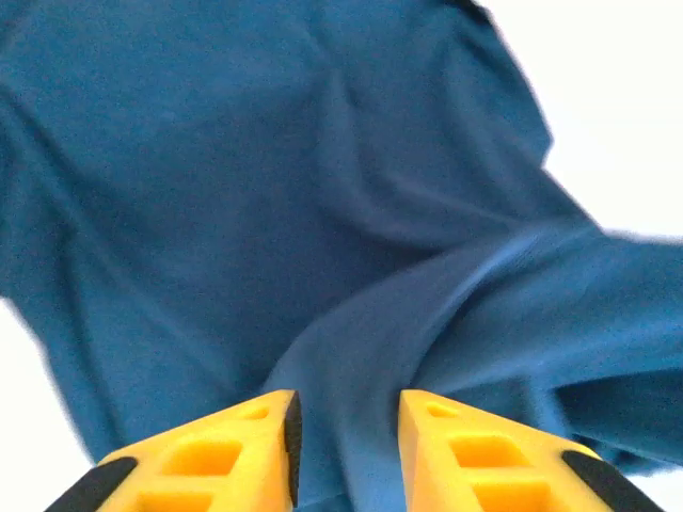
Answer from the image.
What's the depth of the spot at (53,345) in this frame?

Around 18.8 centimetres.

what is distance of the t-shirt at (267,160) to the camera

Around 23.4 centimetres.

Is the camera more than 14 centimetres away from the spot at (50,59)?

Yes.

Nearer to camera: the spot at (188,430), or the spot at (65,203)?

The spot at (188,430).

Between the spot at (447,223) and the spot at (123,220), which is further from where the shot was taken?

The spot at (447,223).

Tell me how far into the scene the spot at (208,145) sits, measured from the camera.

Around 22.2 centimetres.

